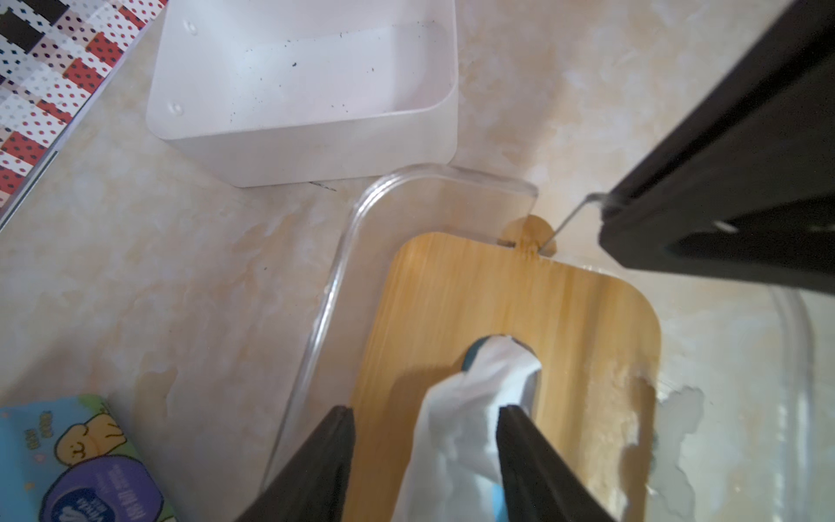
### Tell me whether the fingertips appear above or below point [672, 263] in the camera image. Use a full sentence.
In the camera image, the fingertips are below point [672, 263].

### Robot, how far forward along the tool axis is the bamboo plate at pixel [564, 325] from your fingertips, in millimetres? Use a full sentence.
The bamboo plate at pixel [564, 325] lies ahead of the gripper tips, along the gripper axis, by 28 mm.

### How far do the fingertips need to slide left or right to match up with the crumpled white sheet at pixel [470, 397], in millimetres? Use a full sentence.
For the fingers to line up with the crumpled white sheet at pixel [470, 397], the hand should shift 17 mm to the right.

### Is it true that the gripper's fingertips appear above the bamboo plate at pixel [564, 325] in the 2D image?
No.

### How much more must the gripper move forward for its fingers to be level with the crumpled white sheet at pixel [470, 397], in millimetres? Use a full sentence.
Ignoring sideways offset, the crumpled white sheet at pixel [470, 397] is ahead of the fingertips along the gripper's axis by 11 mm.

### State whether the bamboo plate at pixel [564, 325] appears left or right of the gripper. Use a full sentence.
The side of the gripper that the bamboo plate at pixel [564, 325] is on is the right.

